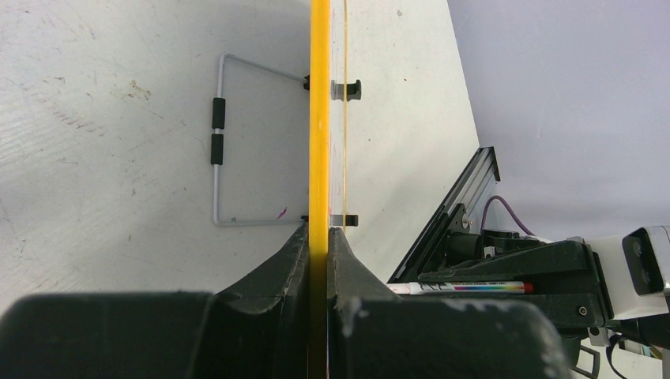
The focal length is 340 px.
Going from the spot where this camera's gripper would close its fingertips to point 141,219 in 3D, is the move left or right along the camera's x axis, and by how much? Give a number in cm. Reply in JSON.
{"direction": "left", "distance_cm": 13.7}

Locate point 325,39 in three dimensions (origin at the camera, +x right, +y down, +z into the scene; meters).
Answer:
(-0.002, -0.052, 0.114)

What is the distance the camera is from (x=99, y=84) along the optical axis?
23.1cm

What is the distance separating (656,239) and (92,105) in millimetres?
378

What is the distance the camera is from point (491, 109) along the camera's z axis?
2.424ft

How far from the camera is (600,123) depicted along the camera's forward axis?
0.64 meters

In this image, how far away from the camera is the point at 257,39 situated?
325 mm

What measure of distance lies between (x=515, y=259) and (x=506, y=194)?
636 mm

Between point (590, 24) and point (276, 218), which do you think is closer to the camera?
point (276, 218)

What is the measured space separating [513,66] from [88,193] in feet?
2.38

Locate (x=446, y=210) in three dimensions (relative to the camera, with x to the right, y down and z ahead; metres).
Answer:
(0.209, 0.030, 0.629)

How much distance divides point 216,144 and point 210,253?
9.4 centimetres

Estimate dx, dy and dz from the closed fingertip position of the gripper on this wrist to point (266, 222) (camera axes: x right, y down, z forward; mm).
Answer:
(-60, 11, 186)

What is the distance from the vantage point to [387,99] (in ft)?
1.60

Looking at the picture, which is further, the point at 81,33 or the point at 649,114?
the point at 649,114

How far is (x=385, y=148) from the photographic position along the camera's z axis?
1.601ft

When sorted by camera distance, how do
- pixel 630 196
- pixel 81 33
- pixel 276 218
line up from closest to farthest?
pixel 81 33, pixel 276 218, pixel 630 196

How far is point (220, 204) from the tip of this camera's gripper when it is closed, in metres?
0.18

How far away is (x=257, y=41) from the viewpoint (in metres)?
0.33

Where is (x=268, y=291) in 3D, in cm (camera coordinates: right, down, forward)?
(-1.5, 2.2, 7.8)

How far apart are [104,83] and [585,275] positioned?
1.220 ft

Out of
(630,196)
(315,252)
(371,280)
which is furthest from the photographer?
(630,196)

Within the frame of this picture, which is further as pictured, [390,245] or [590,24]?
[590,24]

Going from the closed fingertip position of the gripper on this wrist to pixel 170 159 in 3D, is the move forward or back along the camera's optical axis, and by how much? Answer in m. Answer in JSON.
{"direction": "forward", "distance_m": 0.118}

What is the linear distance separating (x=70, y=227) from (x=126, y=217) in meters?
0.03

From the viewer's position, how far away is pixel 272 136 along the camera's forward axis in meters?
0.34

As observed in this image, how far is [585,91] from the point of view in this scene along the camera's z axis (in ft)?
2.04
